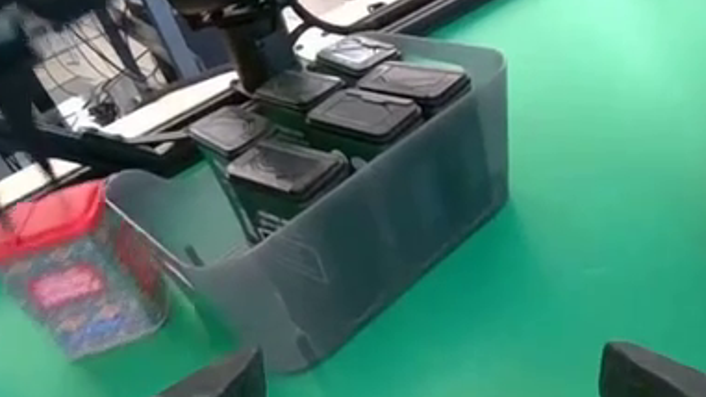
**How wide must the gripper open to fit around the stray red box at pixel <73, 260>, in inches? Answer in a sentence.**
The width across the stray red box at pixel <73, 260> works out to 2.8 inches.

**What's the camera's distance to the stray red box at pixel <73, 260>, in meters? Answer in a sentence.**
In camera coordinates, the stray red box at pixel <73, 260> has a depth of 0.309 meters.

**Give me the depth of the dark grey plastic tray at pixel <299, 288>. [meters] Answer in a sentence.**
The range from the camera to the dark grey plastic tray at pixel <299, 288> is 0.264 meters.

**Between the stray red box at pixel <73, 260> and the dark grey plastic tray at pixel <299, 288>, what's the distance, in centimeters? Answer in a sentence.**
The 3D distance between the stray red box at pixel <73, 260> and the dark grey plastic tray at pixel <299, 288> comes to 13.3 centimeters.

